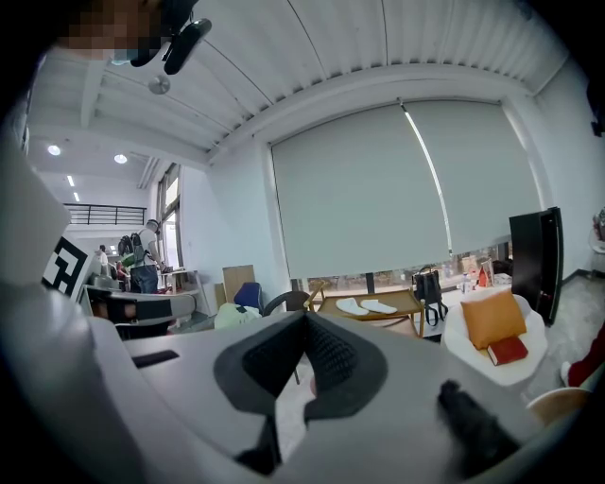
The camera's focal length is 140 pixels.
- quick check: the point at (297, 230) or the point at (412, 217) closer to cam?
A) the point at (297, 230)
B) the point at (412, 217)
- B
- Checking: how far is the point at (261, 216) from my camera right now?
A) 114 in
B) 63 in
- B
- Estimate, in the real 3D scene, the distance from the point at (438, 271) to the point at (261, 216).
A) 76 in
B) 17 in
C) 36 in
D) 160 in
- A
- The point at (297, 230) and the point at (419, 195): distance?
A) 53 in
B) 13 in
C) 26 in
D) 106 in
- A
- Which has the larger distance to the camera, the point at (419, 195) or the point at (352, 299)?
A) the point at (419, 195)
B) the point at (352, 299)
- A
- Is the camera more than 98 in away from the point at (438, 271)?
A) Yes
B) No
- B
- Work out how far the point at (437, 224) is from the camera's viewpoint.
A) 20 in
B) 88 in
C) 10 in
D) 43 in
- D
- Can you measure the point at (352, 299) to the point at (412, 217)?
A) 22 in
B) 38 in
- B
